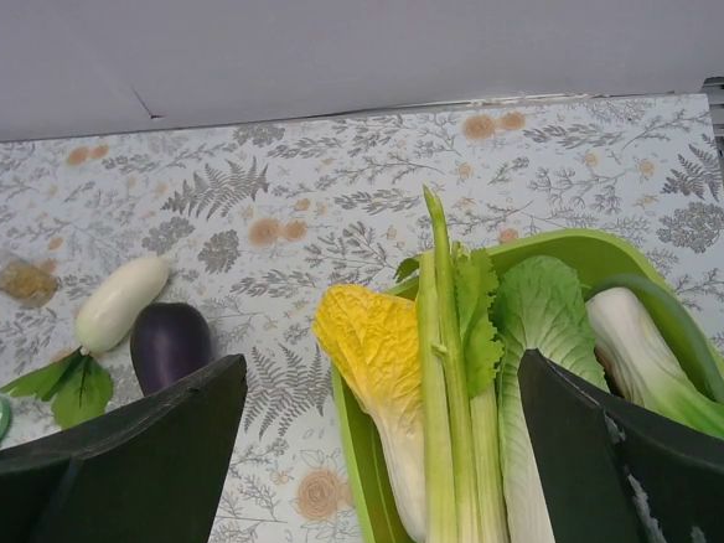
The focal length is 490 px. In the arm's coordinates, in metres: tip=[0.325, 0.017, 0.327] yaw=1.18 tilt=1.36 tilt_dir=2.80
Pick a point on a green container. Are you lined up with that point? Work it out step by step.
Green container: pixel (598, 254)
Spot straight below the gripper: (449, 465)
Offset right in the image ≈ 0.130 m
Offset up in the image ≈ 0.178 m
Image right, in the arm's axes = (cos(yaw), sin(yaw)) = (cos(1.18), sin(1.18)) = (0.381, 0.925)
Image up, in the arm's axes = (-sin(yaw), cos(yaw)) = (-0.925, 0.381)
Move = offset right × image right + offset up × image up = 0.130 × (0.381, 0.925) + 0.178 × (-0.925, 0.381) = (-0.115, 0.188) m
New position = tip + move = (0.325, 0.017) + (-0.115, 0.188) = (0.210, 0.205) m
Distance to move = √((-0.115)² + 0.188²) = 0.220 m
Lined up (within 0.02 m)? 0.220 ≥ 0.02, so no
